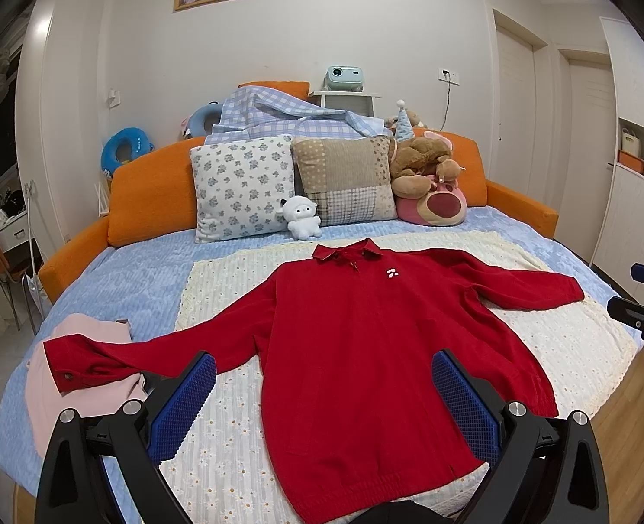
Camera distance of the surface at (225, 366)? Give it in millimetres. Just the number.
452
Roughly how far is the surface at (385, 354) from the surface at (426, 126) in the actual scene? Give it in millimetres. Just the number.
1418
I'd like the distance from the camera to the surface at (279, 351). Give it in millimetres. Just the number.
454
